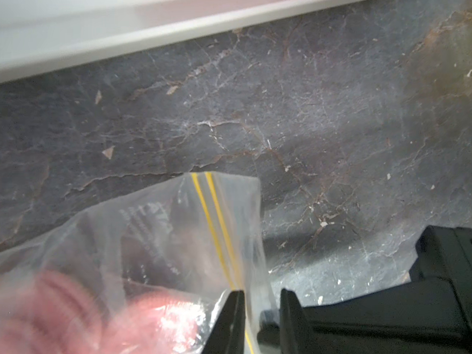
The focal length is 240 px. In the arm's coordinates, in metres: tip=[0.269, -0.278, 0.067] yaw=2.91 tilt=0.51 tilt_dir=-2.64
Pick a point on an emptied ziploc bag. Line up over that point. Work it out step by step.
Emptied ziploc bag: at (67, 288)
Where the gripper would land: (224, 246)
Offset right in the image ≈ -0.074 m
Offset up in the image ≈ 0.000 m
Image right, in the arm's axes = (cos(yaw), sin(yaw)) = (cos(2.91), sin(2.91)) = (-0.973, 0.230)
Image up, in the arm's axes = (-sin(yaw), cos(yaw)) = (-0.230, -0.973)
Move = offset right × image right + offset up × image up = -0.074 × (-0.973, 0.230) + 0.000 × (-0.230, -0.973) = (0.072, -0.017) m
Goal = tip + move = (0.269, -0.278) + (0.072, -0.017) = (0.341, -0.295) m
Distance to move = √(0.072² + (-0.017)²) = 0.074 m
Lined up before the move (within 0.02 m)? 0.074 ≥ 0.02, so no
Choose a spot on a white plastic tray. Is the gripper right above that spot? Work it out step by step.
White plastic tray: at (9, 18)
Where the gripper would land: (224, 246)
Offset right in the image ≈ -0.084 m
Offset up in the image ≈ 0.105 m
Image right, in the arm's axes = (cos(yaw), sin(yaw)) = (cos(2.91), sin(2.91)) = (-0.973, 0.230)
Image up, in the arm's axes = (-sin(yaw), cos(yaw)) = (-0.230, -0.973)
Move = offset right × image right + offset up × image up = -0.084 × (-0.973, 0.230) + 0.105 × (-0.230, -0.973) = (0.058, -0.121) m
Goal = tip + move = (0.269, -0.278) + (0.058, -0.121) = (0.327, -0.399) m
Distance to move = √(0.058² + (-0.121)²) = 0.134 m
Lined up (within 0.02 m)? 0.134 ≥ 0.02, so no
